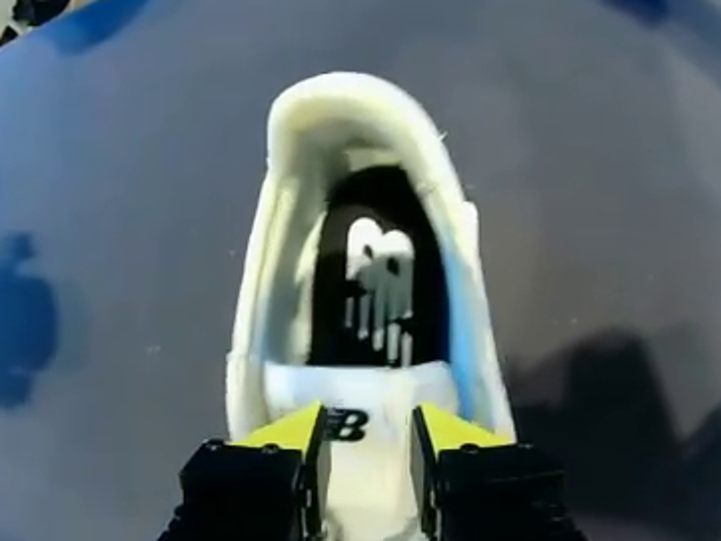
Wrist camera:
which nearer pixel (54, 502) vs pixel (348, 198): Pixel (348, 198)
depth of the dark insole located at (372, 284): 17.0 centimetres
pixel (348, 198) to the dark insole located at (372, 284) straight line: 3.6 centimetres
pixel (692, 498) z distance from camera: 16.7 centimetres
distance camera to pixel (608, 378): 18.9 centimetres
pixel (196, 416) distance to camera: 21.2 centimetres
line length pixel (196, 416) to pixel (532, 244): 20.2 centimetres
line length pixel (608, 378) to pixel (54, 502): 37.2 centimetres
